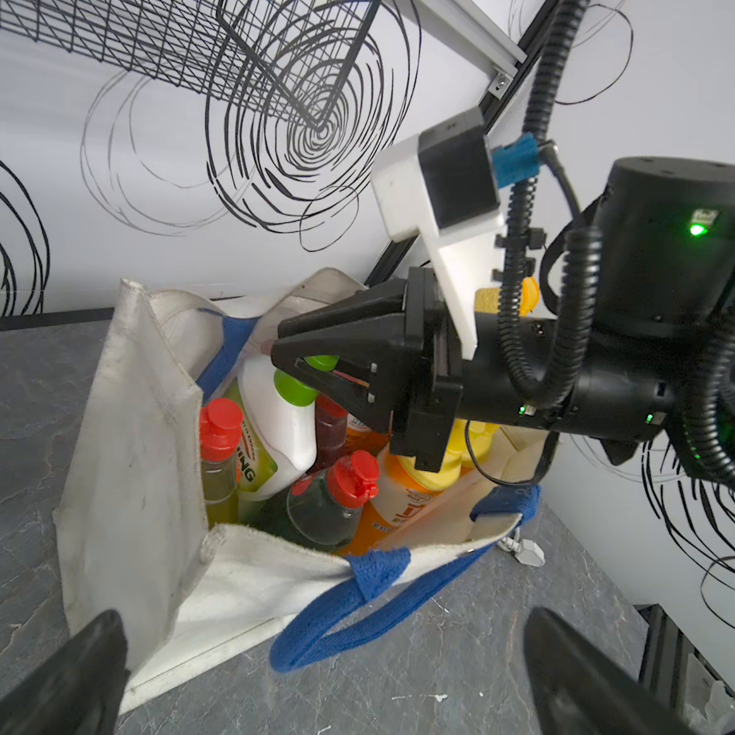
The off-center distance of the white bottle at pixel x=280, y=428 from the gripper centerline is 2.7cm to the left.
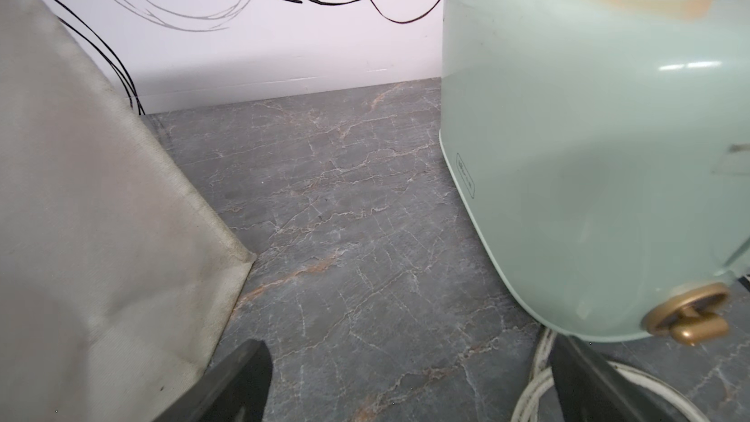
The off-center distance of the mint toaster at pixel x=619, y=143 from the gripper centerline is 7.0cm to the right.
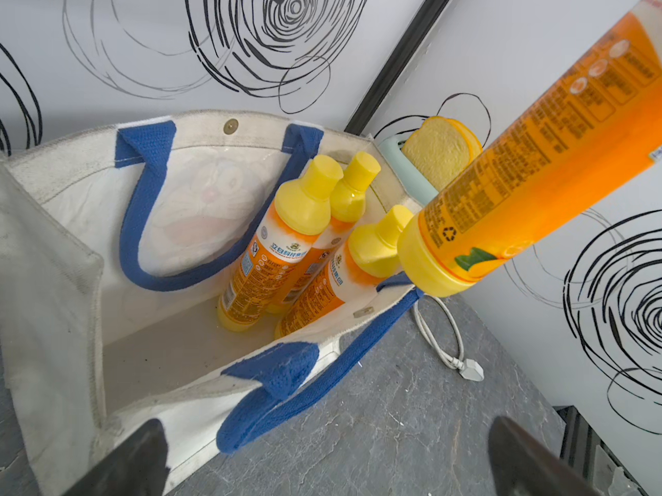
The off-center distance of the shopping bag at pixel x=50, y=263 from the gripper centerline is 13.1cm to the left.
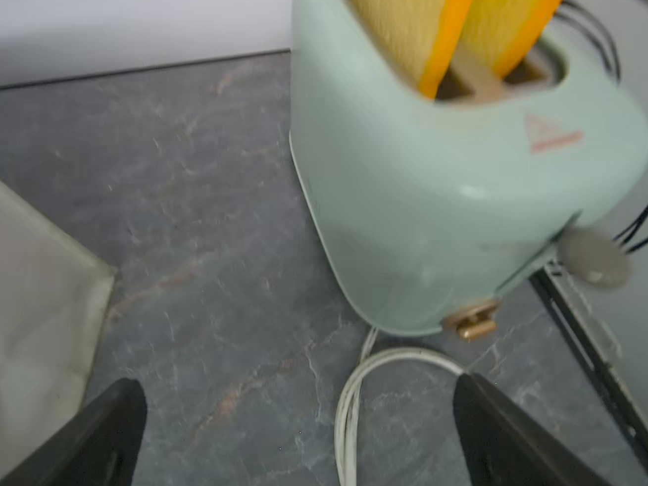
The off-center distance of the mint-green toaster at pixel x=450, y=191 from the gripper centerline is 5.9cm to the right.
